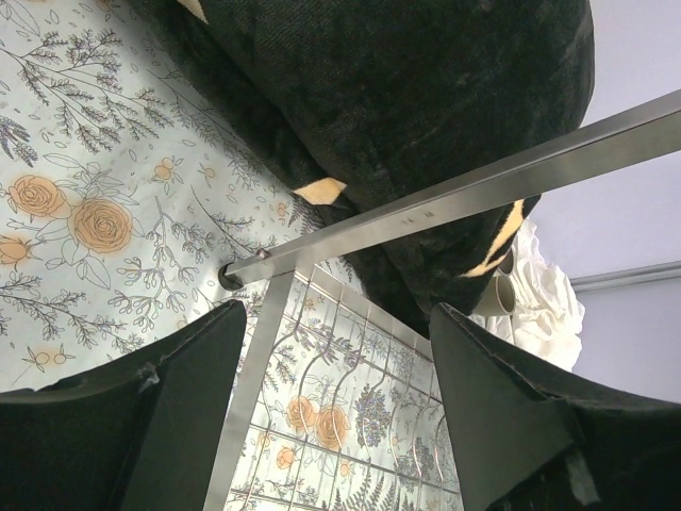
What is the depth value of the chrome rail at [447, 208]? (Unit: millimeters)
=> 197 millimetres.
